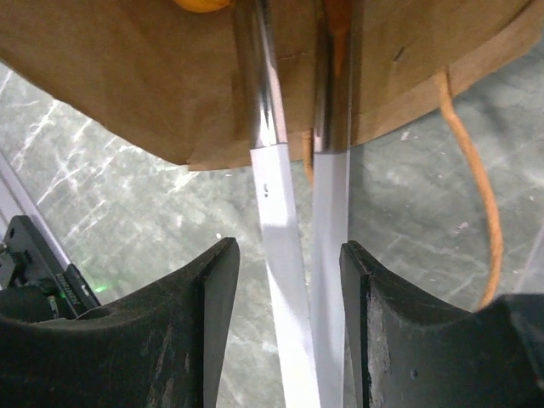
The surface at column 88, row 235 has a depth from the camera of 301 mm.
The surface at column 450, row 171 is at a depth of 152 mm.
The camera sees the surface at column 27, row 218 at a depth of 348 mm.
